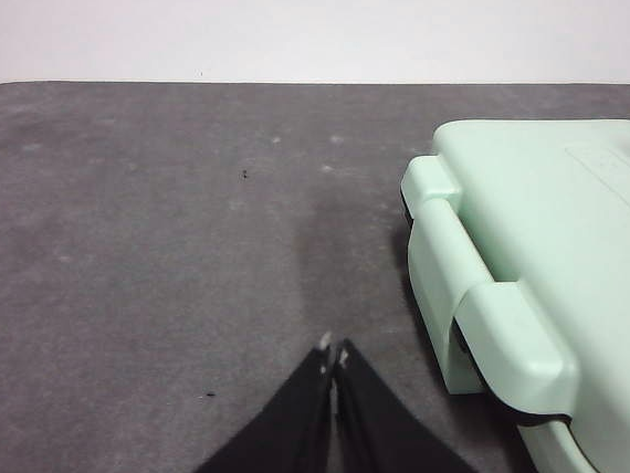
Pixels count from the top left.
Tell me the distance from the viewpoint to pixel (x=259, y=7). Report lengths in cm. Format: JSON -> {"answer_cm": 64.2}
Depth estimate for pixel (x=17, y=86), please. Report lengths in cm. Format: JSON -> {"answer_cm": 65.5}
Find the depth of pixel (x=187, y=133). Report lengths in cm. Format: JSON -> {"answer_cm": 53.5}
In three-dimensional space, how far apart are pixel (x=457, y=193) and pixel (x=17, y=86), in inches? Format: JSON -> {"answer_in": 24.3}
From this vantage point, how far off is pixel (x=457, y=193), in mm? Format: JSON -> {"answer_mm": 272}
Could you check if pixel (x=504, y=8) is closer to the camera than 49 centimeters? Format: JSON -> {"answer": false}
